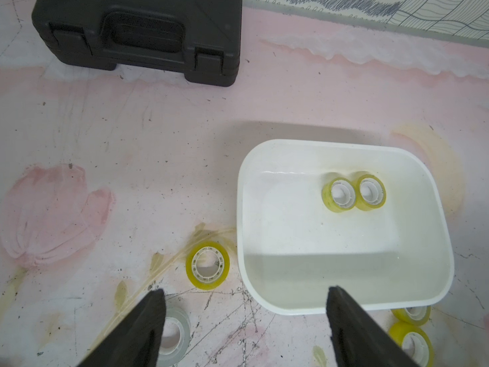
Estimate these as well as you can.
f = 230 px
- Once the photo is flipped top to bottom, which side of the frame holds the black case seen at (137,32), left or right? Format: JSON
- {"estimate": "left"}
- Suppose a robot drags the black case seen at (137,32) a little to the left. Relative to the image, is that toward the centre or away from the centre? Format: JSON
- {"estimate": "away from the centre"}
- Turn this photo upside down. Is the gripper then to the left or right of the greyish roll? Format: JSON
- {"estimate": "left"}
